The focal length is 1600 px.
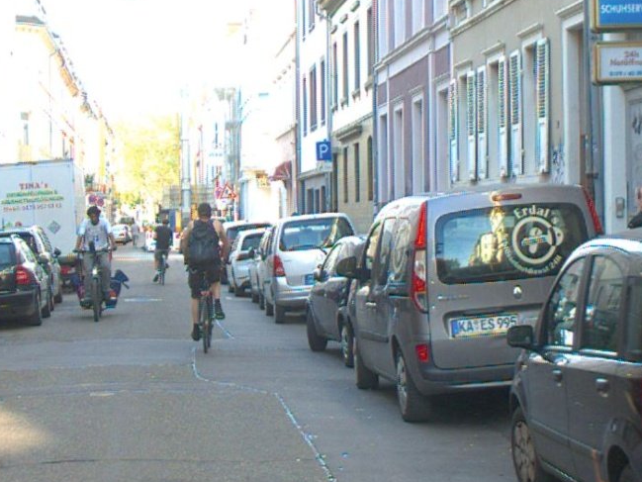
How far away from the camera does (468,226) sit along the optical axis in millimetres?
12467

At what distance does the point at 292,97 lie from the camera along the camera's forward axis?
218 ft

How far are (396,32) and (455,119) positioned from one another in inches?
318

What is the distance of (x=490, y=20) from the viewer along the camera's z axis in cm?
2714

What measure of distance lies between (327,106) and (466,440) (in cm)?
4108

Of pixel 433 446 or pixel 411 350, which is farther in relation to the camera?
pixel 411 350

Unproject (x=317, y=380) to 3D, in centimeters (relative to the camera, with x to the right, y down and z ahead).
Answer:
(-4, 134, 1618)

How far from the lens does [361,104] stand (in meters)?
44.3

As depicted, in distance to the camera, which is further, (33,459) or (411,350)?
(411,350)

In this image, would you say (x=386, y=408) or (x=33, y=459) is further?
(x=386, y=408)

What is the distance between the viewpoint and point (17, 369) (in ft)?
57.5

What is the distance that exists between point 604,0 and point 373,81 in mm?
23747

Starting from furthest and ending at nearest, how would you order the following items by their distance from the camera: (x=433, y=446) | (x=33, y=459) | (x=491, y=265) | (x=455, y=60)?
(x=455, y=60) > (x=491, y=265) > (x=433, y=446) > (x=33, y=459)

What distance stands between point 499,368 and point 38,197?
28.9m

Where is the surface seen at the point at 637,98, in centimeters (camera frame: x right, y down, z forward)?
(384, -165, 1956)

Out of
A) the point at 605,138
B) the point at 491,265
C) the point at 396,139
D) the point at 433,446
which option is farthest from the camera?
the point at 396,139

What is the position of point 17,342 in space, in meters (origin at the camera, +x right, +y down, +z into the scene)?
(-4.24, 1.36, 22.16)

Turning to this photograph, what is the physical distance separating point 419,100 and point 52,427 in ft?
75.7

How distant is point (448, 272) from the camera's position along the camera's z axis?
12426mm

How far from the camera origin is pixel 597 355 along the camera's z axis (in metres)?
7.71

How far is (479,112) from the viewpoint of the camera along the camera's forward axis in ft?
92.4

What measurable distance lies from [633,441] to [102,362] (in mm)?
11243

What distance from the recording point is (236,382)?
15699 mm
